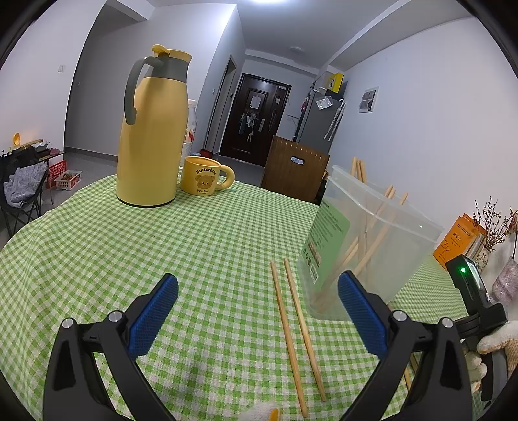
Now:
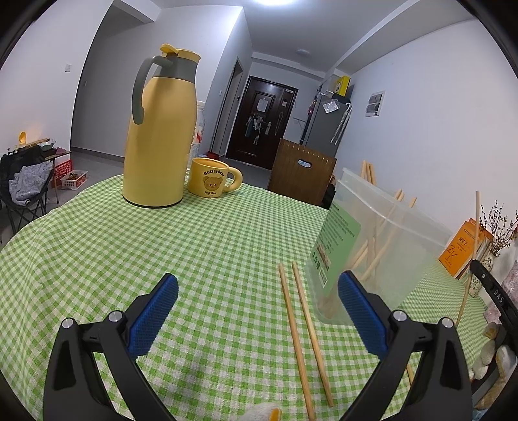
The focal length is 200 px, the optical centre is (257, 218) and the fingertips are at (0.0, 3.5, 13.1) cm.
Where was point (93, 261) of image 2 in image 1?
[89, 261]
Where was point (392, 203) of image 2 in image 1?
[381, 200]
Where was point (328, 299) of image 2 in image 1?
[320, 295]
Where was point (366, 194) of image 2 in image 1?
[355, 191]
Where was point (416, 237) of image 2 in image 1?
[407, 233]
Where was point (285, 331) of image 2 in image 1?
[277, 327]
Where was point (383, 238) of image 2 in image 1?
[374, 234]
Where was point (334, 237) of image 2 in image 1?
[325, 234]
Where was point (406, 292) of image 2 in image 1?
[398, 288]
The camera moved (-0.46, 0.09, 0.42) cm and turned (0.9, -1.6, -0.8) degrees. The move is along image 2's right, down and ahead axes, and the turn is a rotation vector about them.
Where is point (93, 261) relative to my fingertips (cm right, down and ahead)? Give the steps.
Same point in image 1: (89, 261)
Lens distortion: too large to triangulate
Depth ≈ 19.2 cm
Right of the camera ≈ -21.5 cm
Down from the camera ≈ 5.6 cm
Offset = (right, down, depth) - fingertips = (-21.5, 5.6, 19.2) - (0.0, 3.5, 13.1) = (-21.5, 2.1, 6.1) cm
Would the fingertips close on that exact spot? no
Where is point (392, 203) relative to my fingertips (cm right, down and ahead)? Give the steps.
Same point in image 1: (381, 200)
Lens distortion: too large to triangulate
Depth ≈ 15.2 cm
Right of the camera ≈ 12.4 cm
Down from the camera ≈ -1.4 cm
Offset = (right, down, depth) - fingertips = (12.4, -1.4, 15.2) - (0.0, 3.5, 13.1) = (12.4, -4.9, 2.1) cm
Would the fingertips close on that exact spot? no
